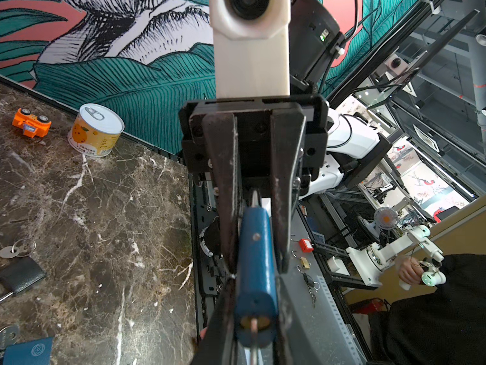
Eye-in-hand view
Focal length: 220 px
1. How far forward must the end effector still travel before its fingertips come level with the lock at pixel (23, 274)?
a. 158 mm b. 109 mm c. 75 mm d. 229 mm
b
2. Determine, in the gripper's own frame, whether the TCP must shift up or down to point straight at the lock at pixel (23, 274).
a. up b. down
b
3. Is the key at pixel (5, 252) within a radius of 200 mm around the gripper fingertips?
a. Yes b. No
b
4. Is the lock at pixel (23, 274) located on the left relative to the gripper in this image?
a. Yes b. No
a
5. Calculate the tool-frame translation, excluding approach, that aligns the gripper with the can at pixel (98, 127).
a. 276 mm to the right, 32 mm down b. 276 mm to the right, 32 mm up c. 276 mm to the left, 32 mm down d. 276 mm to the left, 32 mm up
c
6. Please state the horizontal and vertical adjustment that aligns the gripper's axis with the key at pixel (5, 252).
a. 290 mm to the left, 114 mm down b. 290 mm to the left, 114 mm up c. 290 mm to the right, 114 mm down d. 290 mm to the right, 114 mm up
a
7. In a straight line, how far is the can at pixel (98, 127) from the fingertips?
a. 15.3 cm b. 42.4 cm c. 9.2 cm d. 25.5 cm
b
